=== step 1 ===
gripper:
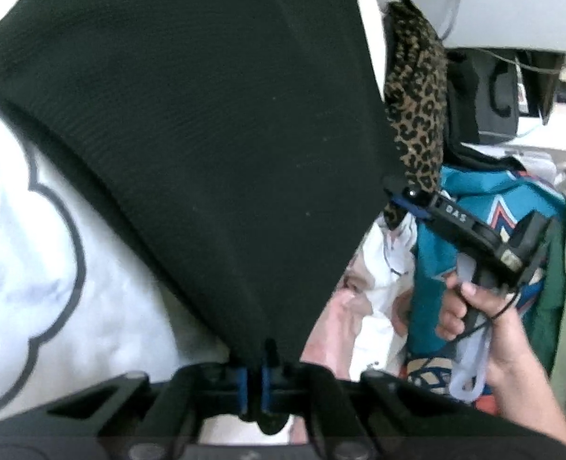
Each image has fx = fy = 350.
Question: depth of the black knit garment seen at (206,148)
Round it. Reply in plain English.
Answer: Its depth is about 5 inches.

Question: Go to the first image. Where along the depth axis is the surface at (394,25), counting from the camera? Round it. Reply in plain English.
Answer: Roughly 16 inches from the viewpoint.

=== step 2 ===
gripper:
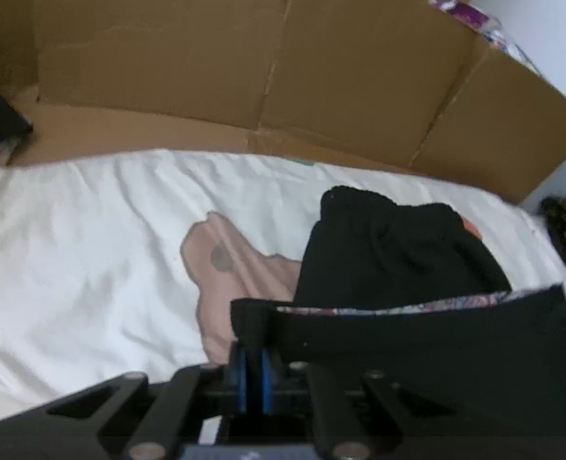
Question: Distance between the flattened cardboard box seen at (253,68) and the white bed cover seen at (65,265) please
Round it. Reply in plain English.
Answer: About 11 inches, straight-line.

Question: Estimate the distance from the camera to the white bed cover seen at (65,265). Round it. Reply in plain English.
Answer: About 8 inches.

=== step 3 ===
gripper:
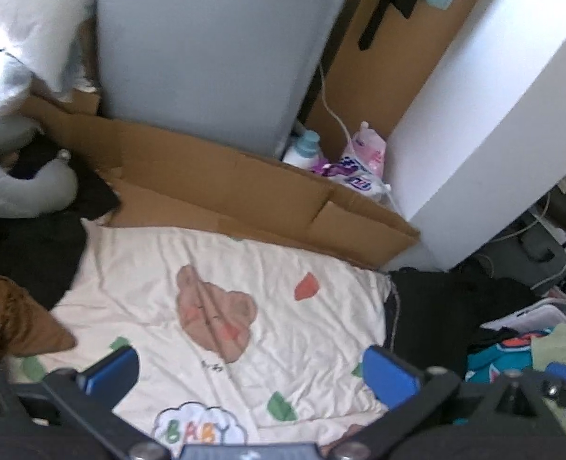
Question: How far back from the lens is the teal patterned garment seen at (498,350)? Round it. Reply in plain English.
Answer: Roughly 26 inches from the viewpoint.

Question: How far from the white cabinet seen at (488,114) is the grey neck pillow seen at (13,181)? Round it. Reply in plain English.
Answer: About 36 inches apart.

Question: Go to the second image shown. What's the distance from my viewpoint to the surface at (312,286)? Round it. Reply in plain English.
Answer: Approximately 9 inches.

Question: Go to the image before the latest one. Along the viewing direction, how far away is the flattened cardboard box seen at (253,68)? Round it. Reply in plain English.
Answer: Maybe 14 inches.

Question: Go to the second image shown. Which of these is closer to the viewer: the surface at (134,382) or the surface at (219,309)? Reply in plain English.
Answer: The surface at (134,382) is nearer the lens.

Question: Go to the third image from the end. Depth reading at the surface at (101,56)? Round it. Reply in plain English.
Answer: About 4 inches.

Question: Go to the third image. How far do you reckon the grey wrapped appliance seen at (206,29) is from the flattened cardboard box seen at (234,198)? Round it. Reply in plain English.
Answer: ~16 inches

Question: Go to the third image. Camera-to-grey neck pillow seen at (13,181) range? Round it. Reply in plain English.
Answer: 20 inches or so.

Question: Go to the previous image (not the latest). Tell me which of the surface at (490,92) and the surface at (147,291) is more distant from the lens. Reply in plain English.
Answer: Probably the surface at (490,92).

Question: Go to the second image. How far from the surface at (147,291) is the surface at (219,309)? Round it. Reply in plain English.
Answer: approx 2 inches

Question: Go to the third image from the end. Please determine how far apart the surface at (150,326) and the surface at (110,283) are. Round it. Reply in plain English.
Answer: Around 1 inch, point to point.

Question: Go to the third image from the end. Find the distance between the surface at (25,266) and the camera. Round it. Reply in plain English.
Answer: Roughly 3 inches from the viewpoint.

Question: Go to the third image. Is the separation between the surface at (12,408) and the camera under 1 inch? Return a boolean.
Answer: false

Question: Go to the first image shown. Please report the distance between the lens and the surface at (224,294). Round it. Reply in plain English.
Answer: Estimated at 5 inches.

